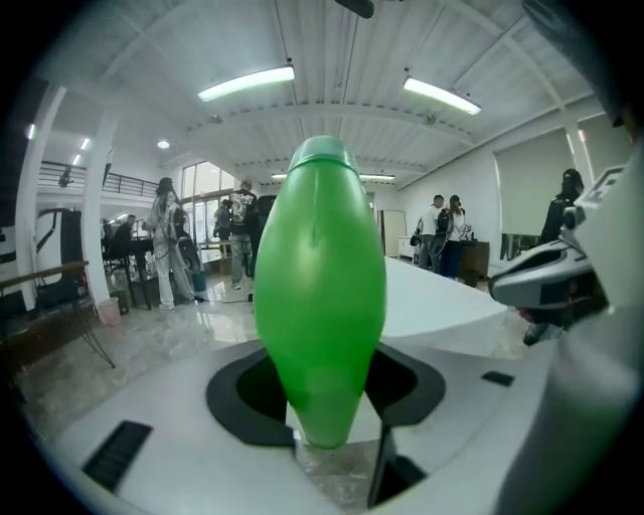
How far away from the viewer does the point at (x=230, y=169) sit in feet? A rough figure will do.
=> 11 ft
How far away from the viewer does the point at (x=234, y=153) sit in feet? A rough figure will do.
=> 10 ft
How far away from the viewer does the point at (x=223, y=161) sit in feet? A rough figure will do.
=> 10 ft
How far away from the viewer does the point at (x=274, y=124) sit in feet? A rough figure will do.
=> 7 ft
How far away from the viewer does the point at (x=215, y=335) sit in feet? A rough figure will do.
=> 3 ft
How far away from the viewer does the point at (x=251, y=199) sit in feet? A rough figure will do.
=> 7 ft
